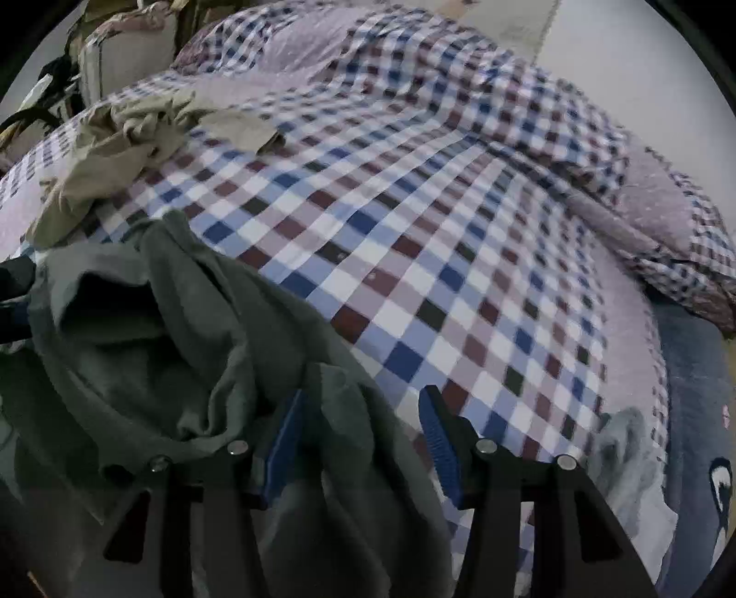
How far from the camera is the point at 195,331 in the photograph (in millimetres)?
127

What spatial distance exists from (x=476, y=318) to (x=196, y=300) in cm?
22.3

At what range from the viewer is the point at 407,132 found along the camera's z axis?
39.6 cm

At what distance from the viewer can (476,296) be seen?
255 mm

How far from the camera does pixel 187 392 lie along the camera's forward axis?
0.14m

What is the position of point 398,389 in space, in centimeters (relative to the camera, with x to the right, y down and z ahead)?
(2.5, 5.0, 19.8)

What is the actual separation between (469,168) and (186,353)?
17.51 inches

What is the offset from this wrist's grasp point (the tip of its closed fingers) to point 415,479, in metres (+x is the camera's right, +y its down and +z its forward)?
(0.026, 0.048, 0.002)

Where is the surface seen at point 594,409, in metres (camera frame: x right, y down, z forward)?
(0.272, 0.106, 0.238)

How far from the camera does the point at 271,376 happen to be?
0.14 metres

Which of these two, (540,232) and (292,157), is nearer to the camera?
(292,157)

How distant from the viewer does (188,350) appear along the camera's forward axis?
0.13 m

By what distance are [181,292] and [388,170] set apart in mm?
291

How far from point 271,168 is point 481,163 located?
345mm

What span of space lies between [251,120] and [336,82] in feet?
0.92

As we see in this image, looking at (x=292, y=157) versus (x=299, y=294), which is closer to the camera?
(x=299, y=294)

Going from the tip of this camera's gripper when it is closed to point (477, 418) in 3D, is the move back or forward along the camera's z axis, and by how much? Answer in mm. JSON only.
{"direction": "forward", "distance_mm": 76}

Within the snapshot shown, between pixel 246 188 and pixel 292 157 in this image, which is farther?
pixel 292 157

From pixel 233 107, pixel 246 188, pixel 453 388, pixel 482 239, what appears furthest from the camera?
pixel 233 107

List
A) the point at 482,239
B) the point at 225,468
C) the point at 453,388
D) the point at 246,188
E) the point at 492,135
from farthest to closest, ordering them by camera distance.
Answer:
the point at 492,135, the point at 482,239, the point at 246,188, the point at 453,388, the point at 225,468

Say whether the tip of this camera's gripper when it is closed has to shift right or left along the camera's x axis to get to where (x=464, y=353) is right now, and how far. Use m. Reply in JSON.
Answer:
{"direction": "right", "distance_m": 0.084}

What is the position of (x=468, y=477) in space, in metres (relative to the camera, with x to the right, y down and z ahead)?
(0.027, 0.041, 0.061)

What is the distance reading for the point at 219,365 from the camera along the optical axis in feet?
0.45

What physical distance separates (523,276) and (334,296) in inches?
8.98

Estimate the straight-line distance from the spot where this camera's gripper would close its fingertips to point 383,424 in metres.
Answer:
0.02

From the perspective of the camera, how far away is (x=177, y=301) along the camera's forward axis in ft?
0.40

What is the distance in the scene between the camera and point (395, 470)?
132 millimetres
